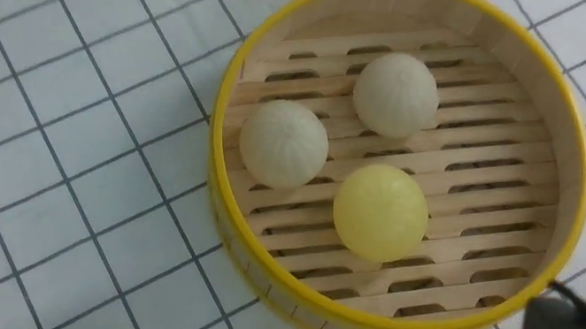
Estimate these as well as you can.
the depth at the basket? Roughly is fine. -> About 19 in
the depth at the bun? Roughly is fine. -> About 18 in
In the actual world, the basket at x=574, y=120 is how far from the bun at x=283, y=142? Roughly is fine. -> About 7 in
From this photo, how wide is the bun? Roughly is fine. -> About 2 in
